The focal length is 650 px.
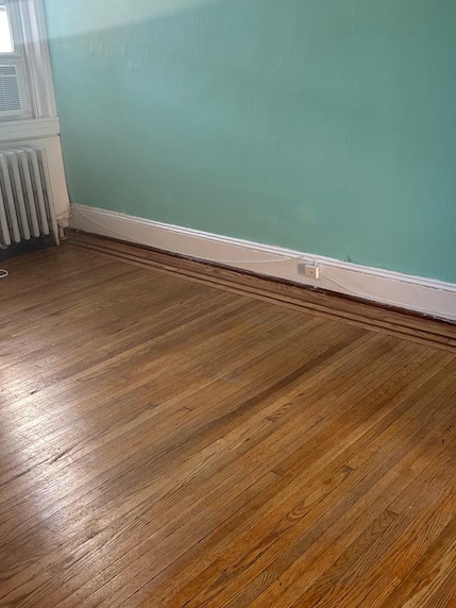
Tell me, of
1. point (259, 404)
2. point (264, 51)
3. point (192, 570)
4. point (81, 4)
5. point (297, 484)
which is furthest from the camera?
point (81, 4)

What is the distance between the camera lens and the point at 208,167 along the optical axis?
382 cm

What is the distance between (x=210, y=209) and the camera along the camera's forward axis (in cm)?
389

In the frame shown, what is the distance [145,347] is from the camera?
294cm

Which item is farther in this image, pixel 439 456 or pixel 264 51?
pixel 264 51

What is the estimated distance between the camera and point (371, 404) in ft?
7.75

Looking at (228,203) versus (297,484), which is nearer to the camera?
(297,484)

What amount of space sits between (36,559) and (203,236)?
2516 millimetres

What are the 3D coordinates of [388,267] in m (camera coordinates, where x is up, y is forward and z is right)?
(0.18, 3.18, 0.79)

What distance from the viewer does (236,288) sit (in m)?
3.57

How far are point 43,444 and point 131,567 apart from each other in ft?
2.34

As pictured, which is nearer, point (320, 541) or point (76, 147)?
point (320, 541)

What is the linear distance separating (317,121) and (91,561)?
234 centimetres

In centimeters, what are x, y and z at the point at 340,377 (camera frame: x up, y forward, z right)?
(-29, 257, 45)

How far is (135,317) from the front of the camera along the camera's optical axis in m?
3.26

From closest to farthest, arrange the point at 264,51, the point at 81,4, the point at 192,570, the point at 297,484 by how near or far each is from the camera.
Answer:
the point at 192,570 < the point at 297,484 < the point at 264,51 < the point at 81,4

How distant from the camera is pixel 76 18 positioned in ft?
14.0

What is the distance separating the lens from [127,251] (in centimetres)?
431

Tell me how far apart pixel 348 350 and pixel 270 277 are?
0.99 meters

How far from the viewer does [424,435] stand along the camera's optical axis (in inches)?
85.1

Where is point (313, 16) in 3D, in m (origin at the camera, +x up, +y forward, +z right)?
(1.36, 3.10, 0.41)

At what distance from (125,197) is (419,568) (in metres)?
3.32

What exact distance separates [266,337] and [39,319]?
1170 millimetres
